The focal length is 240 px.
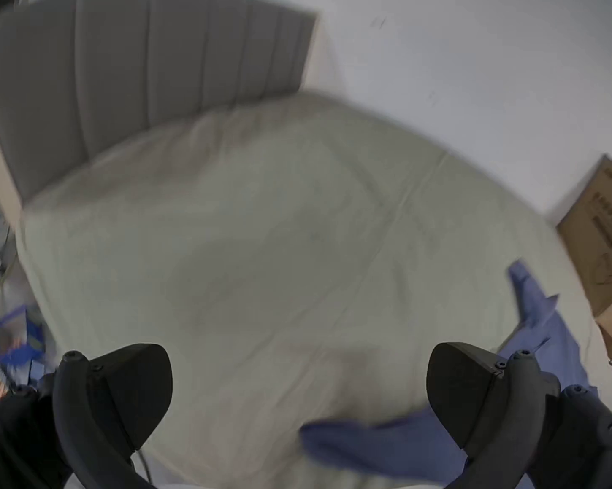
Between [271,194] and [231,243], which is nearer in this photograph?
[231,243]

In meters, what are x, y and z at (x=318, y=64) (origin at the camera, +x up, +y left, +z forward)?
(0.823, -0.060, 0.891)

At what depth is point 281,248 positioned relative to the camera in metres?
0.309

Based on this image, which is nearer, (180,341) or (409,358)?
(180,341)

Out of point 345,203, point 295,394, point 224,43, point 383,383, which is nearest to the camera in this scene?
point 295,394

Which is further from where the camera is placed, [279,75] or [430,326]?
[279,75]

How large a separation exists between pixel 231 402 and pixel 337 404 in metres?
0.098

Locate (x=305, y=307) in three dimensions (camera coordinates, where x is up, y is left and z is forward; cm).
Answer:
(-7.0, 0.0, 26.1)

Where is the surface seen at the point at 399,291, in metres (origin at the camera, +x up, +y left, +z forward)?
(-0.064, -0.125, 0.304)

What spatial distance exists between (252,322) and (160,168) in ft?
1.039

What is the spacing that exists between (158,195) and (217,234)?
0.127 m

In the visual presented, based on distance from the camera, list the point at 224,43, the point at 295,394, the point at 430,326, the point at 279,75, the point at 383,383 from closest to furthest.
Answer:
the point at 295,394 → the point at 383,383 → the point at 430,326 → the point at 224,43 → the point at 279,75

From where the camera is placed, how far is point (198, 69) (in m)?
0.442

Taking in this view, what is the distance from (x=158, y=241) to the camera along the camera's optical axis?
26.8 cm

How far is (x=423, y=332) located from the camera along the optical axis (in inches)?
10.60

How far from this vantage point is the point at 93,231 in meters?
0.244

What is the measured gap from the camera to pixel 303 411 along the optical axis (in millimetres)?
187

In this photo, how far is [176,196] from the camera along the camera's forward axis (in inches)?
12.71

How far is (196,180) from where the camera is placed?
0.356m

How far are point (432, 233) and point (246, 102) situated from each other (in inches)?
25.86

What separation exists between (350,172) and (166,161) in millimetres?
364

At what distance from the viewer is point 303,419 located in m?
0.182

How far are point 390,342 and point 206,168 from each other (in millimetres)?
387
